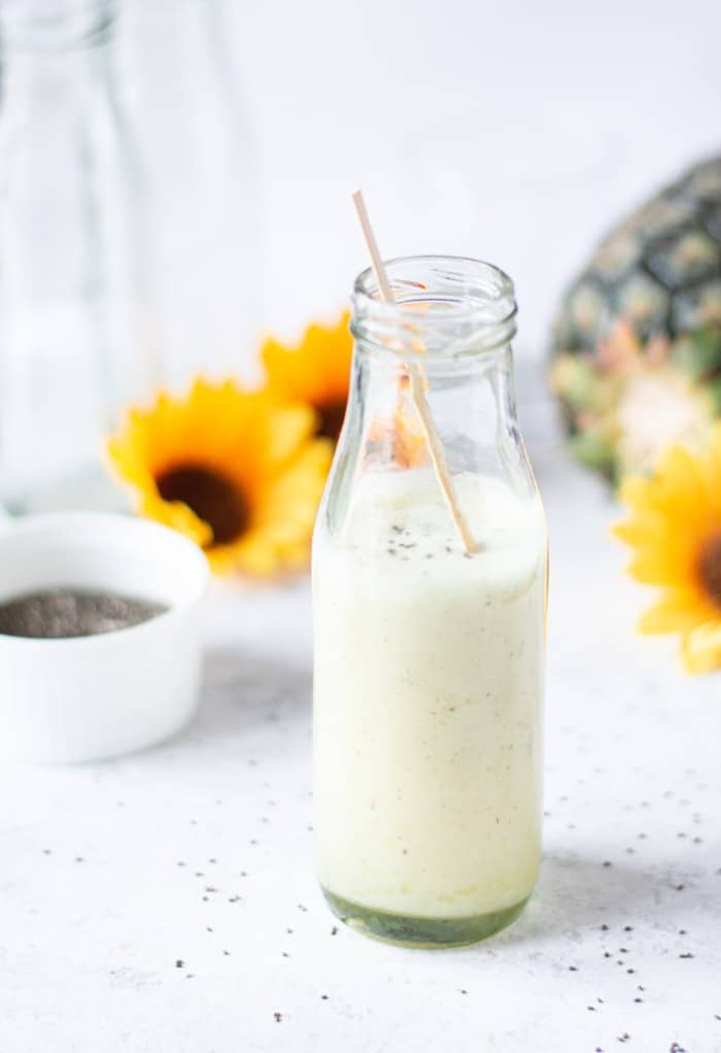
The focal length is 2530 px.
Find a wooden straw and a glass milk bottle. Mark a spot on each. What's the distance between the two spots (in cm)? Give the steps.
Wooden straw: at (416, 389), depth ~ 64.0 cm
Glass milk bottle: at (428, 620), depth ~ 64.9 cm
Offset across the image ~ 5.9 cm
Depth offset = 64.9 - 64.0 = 0.9 cm
Straight-line distance = sqrt(offset across the image**2 + depth offset**2) = sqrt(5.9**2 + 0.9**2) = 6.0 cm
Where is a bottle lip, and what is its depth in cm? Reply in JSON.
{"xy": [437, 307], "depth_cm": 66.0}
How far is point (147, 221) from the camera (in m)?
0.924
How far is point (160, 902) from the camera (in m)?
0.708
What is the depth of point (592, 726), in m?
0.800
